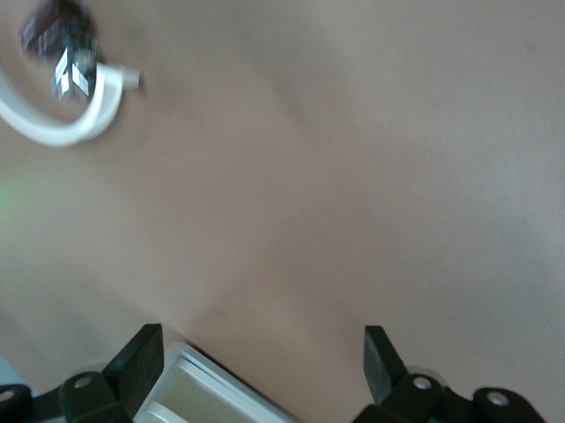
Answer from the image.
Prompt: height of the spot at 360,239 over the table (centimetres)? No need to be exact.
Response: 0 cm

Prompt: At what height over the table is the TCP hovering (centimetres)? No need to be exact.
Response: 17 cm

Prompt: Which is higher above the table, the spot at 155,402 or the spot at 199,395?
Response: the spot at 155,402

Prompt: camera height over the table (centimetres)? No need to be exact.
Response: 28 cm

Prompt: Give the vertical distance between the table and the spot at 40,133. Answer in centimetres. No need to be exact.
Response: 2 cm

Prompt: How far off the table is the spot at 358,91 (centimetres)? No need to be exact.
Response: 0 cm

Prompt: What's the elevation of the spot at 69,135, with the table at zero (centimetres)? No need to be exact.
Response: 2 cm

